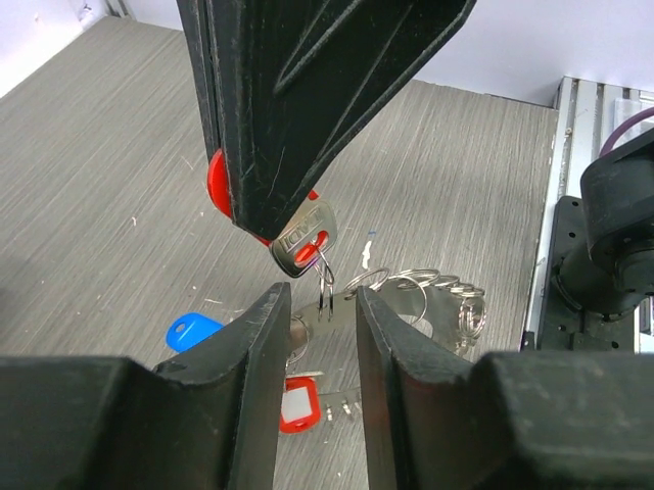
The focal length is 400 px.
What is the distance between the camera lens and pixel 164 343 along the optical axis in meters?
0.351

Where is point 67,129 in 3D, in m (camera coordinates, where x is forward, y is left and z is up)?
(0.509, 0.333, 0.151)

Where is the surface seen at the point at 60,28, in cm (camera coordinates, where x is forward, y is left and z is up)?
(62.3, 41.8, 34.4)

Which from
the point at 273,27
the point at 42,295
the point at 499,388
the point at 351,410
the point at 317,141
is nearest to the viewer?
the point at 499,388

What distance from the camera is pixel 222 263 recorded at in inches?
15.43

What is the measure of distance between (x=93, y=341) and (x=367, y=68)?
1.179 feet

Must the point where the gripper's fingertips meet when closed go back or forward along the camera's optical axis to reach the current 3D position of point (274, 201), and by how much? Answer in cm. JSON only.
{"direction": "back", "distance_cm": 4.9}

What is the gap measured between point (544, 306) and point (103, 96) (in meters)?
0.591

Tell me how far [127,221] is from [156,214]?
0.031m

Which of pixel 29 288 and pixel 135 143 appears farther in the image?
pixel 135 143

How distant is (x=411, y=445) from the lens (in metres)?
0.062

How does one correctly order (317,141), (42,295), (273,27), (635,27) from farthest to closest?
1. (635,27)
2. (42,295)
3. (317,141)
4. (273,27)

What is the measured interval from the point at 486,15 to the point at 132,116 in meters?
0.468

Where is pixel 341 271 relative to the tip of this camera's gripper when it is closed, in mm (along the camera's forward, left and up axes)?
(233, -16, -6)

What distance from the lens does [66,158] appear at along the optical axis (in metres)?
0.480

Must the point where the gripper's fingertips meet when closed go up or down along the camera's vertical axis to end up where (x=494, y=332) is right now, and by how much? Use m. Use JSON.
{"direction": "down", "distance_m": 0.057}

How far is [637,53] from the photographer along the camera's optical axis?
475 millimetres

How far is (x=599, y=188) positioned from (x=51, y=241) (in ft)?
1.630

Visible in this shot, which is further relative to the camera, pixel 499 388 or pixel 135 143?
pixel 135 143

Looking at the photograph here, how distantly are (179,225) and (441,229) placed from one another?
0.889ft

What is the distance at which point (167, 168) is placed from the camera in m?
0.464

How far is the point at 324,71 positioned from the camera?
0.093 meters

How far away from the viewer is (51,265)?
1.309 ft

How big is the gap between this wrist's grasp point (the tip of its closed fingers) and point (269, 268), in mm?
243

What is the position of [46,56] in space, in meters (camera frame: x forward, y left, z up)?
(0.600, 0.425, 0.288)

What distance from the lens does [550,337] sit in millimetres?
331

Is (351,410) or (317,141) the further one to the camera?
(351,410)
